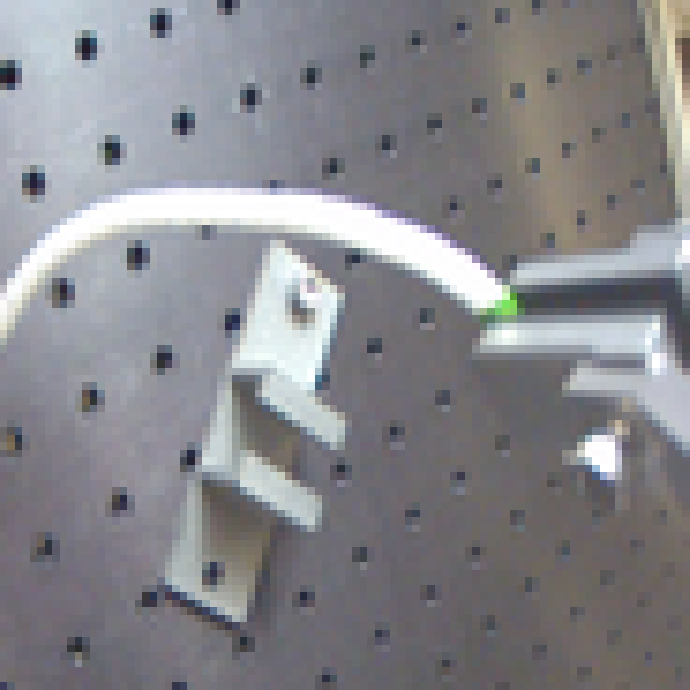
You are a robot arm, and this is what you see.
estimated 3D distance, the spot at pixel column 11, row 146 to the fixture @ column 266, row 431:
10.2cm
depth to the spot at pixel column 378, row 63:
27.7cm
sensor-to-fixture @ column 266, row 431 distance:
24.7cm
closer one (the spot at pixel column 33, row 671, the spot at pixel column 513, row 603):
the spot at pixel column 33, row 671
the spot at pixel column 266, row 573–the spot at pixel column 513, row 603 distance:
11.9cm
